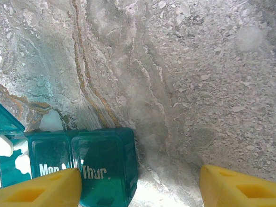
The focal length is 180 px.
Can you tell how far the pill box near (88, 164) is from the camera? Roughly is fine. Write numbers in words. Ninety millimetres
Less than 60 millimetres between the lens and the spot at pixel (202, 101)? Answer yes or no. No
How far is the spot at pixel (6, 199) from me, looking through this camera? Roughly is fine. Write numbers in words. Sixty-three millimetres
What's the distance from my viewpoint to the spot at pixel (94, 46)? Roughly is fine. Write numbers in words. One hundred thirteen millimetres
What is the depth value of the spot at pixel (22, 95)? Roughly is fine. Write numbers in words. One hundred thirty-two millimetres
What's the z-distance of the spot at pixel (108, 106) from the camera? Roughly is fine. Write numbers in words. One hundred thirteen millimetres
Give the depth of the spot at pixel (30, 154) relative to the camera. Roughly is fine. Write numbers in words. One hundred one millimetres
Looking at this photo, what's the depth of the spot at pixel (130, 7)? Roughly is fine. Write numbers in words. One hundred five millimetres
